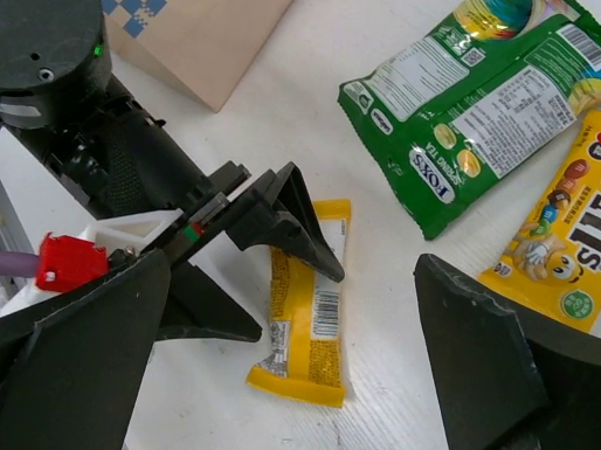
Of the spot at pixel <351, 362> and the spot at pixel <40, 322>, nearest the camera position is the spot at pixel <40, 322>.
Between the spot at pixel <297, 110> and the spot at pixel <278, 32>, the distance is 3.2 in.
In camera coordinates, the spot at pixel <297, 110> has a depth of 14.6 in.
